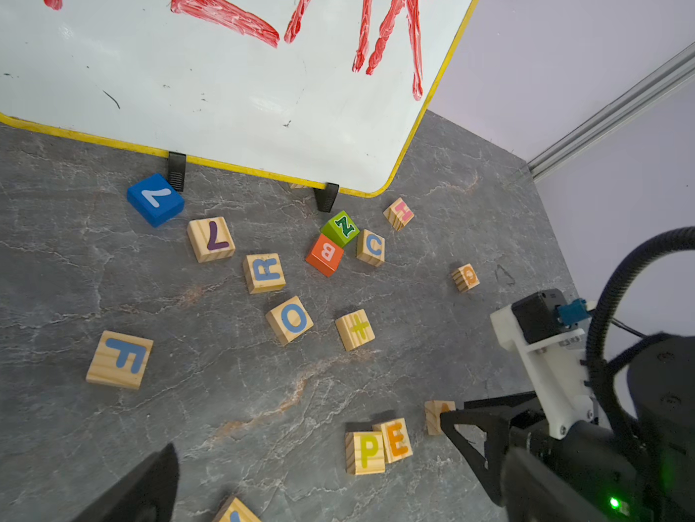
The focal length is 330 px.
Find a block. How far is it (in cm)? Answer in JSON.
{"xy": [119, 361], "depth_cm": 21.7}
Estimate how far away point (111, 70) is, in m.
0.235
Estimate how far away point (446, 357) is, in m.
0.398
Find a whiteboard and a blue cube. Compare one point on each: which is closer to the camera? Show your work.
Whiteboard: pixel (83, 64), depth ≈ 22.8 cm
Blue cube: pixel (156, 200), depth ≈ 26.7 cm
Compare the depths: 22.8 < 26.7
Answer: whiteboard
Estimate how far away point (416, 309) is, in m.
0.402
